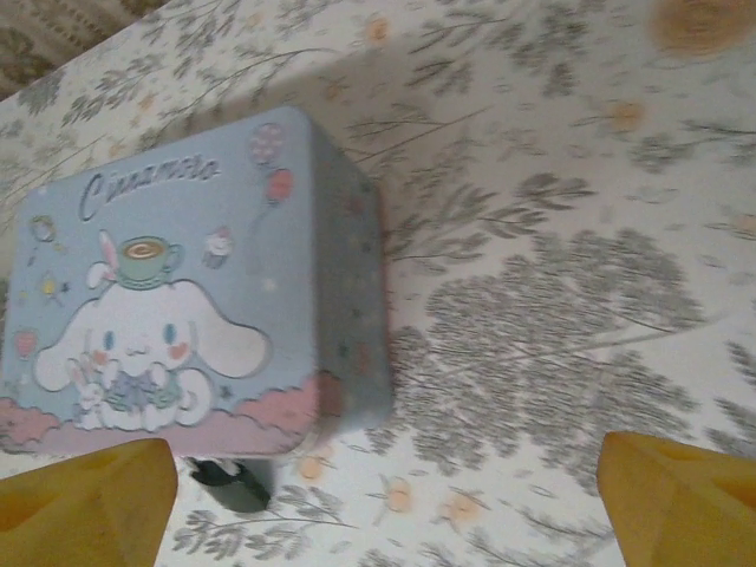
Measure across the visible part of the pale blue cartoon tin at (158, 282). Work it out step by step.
Physical size ≈ 18.3 cm
Endpoints: (11, 282), (383, 282)
Size in pixels = 383 − 11 = 372 px
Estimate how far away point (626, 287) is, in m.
0.188
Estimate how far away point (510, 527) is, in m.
0.189
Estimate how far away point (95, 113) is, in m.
0.348
